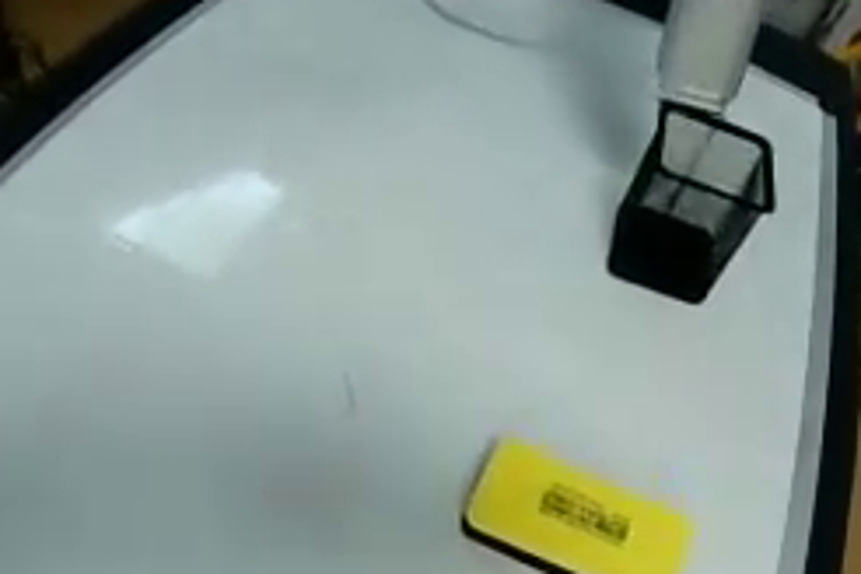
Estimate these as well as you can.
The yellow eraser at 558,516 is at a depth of 0.352 metres.
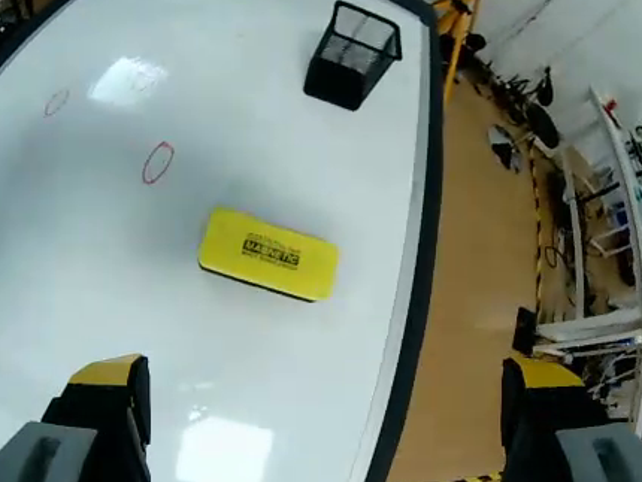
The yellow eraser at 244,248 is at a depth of 0.237 metres.
